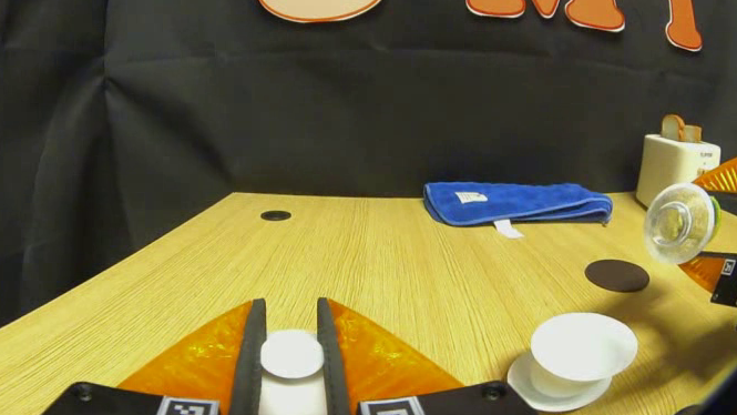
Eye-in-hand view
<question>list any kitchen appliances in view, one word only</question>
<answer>Toaster</answer>
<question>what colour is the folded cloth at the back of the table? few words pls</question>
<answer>bright blue</answer>
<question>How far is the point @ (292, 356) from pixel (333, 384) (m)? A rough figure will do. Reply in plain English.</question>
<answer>Around 0.02 m, point to point.</answer>
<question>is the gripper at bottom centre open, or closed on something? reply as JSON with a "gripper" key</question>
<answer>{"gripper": "closed on something"}</answer>
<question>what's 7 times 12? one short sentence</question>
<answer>7 times 12 is 84.</answer>
